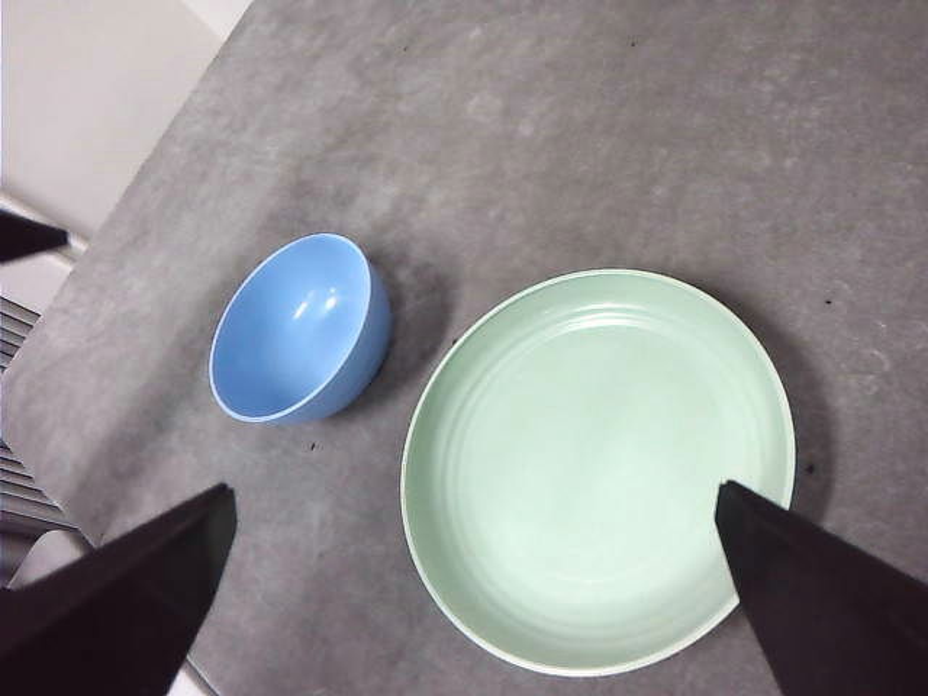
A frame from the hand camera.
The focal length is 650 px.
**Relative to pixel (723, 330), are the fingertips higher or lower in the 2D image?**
lower

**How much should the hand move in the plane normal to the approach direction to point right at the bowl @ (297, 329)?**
133 mm to the left, then 93 mm down

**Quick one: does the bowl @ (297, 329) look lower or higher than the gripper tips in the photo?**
higher

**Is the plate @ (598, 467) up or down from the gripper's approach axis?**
down

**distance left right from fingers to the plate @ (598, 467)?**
61 mm to the right

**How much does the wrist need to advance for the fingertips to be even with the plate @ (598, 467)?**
approx. 182 mm

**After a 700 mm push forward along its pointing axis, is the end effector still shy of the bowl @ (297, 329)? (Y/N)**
N

